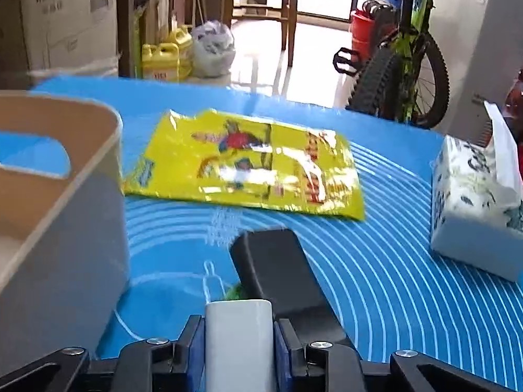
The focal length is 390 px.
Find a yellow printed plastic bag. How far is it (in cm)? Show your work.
Location: (221, 158)
Endpoints: (145, 149), (357, 173)
Span in the image = √((357 − 145)² + (173 − 149)²) = 213 px
Real span ≈ 20.8 cm
Distance = focal length × real span ÷ span in the image = 390 × 20.8 ÷ 213 = 38.1 cm
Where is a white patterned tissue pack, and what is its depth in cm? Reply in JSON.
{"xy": [481, 214], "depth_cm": 26.5}
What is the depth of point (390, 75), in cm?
62.2
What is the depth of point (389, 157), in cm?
40.7
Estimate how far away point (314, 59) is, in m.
2.04
